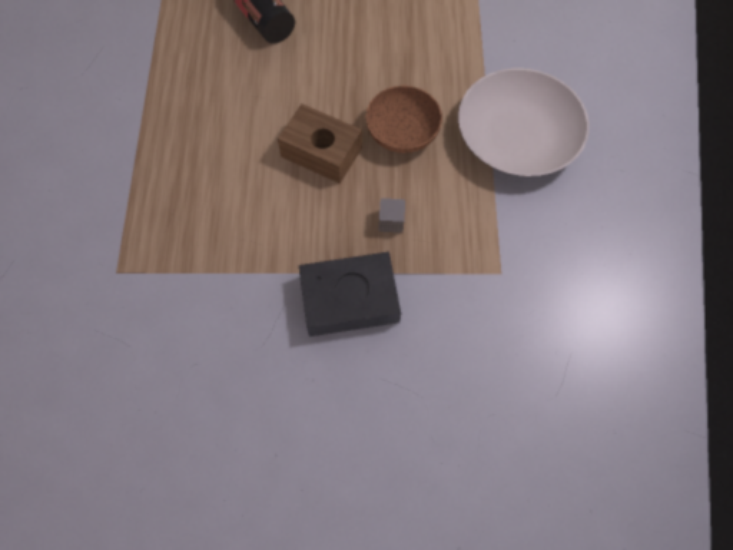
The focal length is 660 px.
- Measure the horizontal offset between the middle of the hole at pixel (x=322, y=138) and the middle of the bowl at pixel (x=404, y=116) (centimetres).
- about 10.4 centimeters
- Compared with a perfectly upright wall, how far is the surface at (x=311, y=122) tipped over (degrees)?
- about 89°
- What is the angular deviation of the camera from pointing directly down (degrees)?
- about 23°
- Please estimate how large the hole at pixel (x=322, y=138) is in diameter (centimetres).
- about 2.9 centimeters
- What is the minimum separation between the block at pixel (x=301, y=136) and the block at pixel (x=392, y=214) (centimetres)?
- about 6.0 centimeters
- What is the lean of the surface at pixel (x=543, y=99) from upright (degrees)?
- about 56°
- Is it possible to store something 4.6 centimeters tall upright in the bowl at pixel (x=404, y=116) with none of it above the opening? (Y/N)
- N
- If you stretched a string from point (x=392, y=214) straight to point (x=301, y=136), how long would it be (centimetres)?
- about 14.5 centimeters
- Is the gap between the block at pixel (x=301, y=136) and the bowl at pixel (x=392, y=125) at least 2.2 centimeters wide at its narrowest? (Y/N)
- N
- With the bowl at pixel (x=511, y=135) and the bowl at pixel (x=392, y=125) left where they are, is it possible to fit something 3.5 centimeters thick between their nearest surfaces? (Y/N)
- N
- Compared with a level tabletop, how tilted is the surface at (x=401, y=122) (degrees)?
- about 0°
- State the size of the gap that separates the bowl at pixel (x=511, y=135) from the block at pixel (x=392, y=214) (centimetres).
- about 10.3 centimeters
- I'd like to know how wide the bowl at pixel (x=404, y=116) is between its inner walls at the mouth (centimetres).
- about 8.9 centimeters
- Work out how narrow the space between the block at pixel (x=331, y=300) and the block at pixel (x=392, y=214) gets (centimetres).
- about 3.9 centimeters
